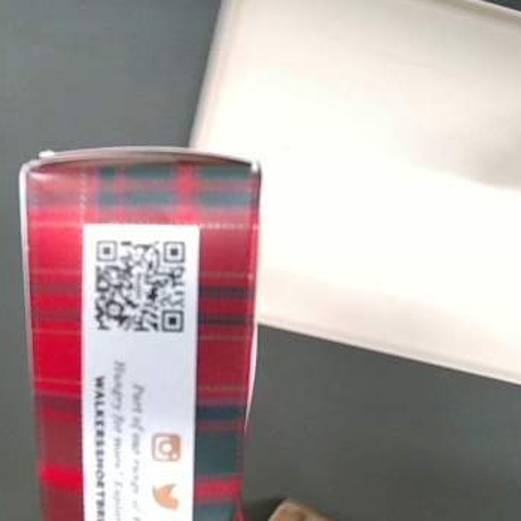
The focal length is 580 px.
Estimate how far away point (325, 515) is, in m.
0.520
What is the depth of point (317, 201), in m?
0.446
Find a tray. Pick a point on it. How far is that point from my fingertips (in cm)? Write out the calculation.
Where the fingertips would meet: at (157, 499), depth ~ 16.3 cm
Tray: at (410, 113), depth ~ 42.9 cm
Ahead = object depth - fingertip depth = 42.9 - 16.3 = 26.6 cm
Right of the fingertips ~ 16.8 cm
Down from the fingertips ~ -20.2 cm
Total distance = sqrt(ahead**2 + right**2 + down**2) = sqrt(26.6**2 + 16.8**2 + (-20.2)**2) = 37.4 cm
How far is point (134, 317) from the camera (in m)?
0.091
